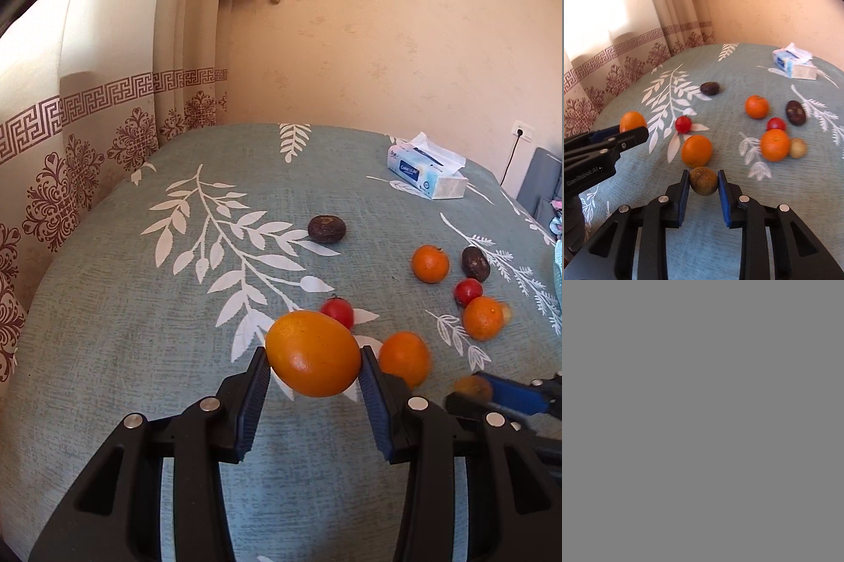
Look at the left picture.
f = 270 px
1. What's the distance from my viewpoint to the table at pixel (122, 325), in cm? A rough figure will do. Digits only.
17
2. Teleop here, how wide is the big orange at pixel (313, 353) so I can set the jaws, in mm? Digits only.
43
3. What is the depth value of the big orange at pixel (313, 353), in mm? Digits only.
104
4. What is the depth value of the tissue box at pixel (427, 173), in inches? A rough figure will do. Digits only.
14
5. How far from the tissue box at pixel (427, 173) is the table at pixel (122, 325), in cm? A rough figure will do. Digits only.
43
